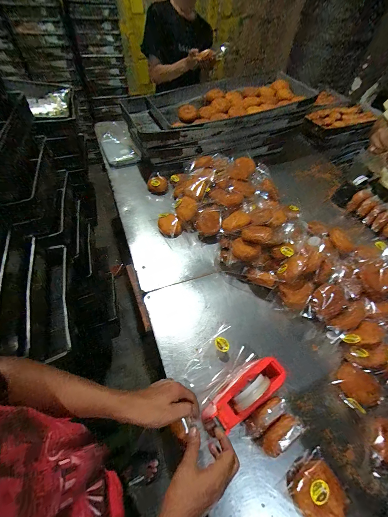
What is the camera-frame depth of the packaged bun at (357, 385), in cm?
56.6
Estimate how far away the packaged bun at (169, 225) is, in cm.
84.5
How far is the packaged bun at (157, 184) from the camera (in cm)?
99.2
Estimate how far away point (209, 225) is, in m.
0.817
